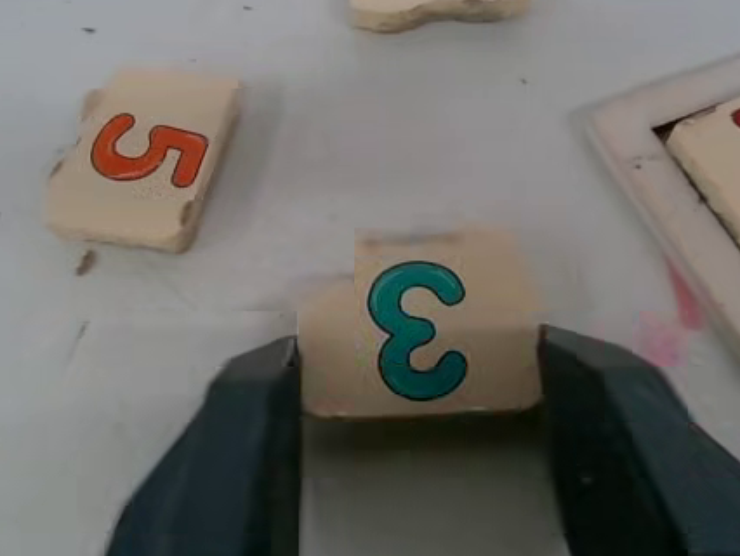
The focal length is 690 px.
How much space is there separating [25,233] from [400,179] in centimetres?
6.7

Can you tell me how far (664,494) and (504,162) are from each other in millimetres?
69

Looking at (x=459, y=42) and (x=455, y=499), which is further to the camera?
(x=459, y=42)

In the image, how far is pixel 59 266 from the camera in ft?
0.378

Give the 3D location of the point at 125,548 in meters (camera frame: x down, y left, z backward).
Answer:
(0.024, 0.022, -0.060)

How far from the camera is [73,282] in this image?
0.374 ft

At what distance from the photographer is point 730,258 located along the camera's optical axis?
0.350 feet

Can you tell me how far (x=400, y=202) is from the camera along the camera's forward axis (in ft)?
0.384

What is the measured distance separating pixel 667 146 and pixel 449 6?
0.049 metres

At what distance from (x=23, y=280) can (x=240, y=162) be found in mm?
42

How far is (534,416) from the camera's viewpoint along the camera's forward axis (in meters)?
0.101

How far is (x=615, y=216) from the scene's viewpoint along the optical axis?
11.3 cm

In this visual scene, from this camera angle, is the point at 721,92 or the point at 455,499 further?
the point at 721,92

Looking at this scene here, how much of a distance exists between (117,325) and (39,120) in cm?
4.8

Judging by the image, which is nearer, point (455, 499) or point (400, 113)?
point (455, 499)

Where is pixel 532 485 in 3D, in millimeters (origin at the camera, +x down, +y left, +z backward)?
(29, -23, -97)

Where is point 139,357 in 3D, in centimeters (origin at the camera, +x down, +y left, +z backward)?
(1.3, 3.7, -10.8)

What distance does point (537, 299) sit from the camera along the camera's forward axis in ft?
0.353

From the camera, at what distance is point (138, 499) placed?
65mm

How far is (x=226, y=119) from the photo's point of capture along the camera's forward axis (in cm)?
12.3

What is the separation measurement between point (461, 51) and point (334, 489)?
0.084 m
